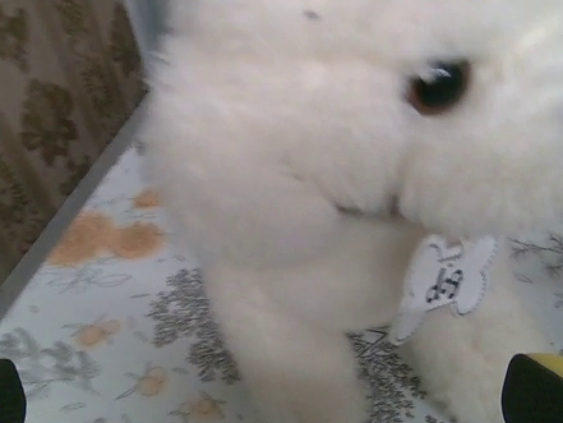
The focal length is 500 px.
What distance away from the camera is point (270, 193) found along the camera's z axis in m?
0.119

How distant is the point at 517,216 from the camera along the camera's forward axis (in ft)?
0.380

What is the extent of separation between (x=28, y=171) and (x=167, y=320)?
19.2 cm

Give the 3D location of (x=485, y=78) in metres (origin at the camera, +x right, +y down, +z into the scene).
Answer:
(0.041, -0.027, 0.102)

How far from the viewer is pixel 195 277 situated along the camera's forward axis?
284mm

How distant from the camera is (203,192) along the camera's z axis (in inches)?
4.92

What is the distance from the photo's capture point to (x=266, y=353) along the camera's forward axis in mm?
194

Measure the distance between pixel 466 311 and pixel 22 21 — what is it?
1.149 ft

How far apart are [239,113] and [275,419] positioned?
0.472 ft

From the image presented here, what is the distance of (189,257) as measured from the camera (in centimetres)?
29.5

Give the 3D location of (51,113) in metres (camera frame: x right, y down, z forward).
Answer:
(-0.185, -0.079, 0.387)

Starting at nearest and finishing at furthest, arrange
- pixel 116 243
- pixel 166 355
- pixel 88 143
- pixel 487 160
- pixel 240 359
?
pixel 487 160 → pixel 240 359 → pixel 166 355 → pixel 116 243 → pixel 88 143

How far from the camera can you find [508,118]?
0.102 metres

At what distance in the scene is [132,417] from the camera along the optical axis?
0.750ft

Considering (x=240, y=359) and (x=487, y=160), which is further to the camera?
(x=240, y=359)

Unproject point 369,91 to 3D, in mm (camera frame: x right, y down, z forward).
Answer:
(18, -25, 103)

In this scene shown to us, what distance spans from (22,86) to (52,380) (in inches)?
8.73

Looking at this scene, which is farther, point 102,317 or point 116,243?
point 116,243

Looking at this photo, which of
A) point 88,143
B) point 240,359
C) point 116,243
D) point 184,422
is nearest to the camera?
point 240,359

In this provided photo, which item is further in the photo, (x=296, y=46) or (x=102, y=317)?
(x=102, y=317)

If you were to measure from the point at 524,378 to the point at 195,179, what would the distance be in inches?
3.19

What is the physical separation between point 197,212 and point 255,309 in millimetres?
65

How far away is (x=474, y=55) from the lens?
10.0 cm
